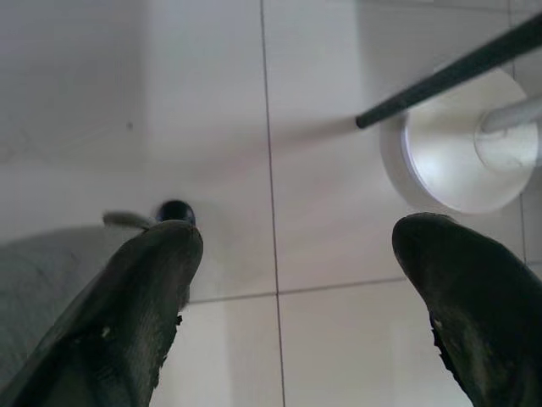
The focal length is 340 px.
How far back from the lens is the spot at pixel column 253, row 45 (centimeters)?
The depth is 63.8cm.
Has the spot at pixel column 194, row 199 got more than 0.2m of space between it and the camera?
Yes
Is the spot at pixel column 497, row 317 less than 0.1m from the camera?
Yes
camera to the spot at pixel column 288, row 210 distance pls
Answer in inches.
Somewhere near 25.0in.
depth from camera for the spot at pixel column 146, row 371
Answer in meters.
0.069m, roughly.
